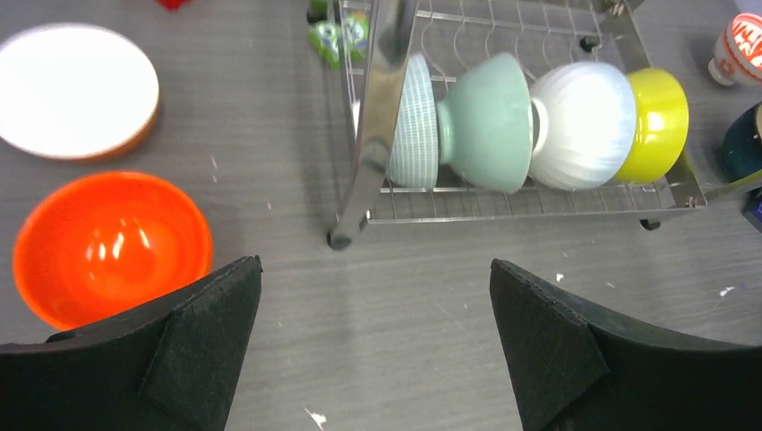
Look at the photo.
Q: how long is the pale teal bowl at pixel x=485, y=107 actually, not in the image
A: Around 101 millimetres, longest side.
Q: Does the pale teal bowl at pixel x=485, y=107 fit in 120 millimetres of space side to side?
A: yes
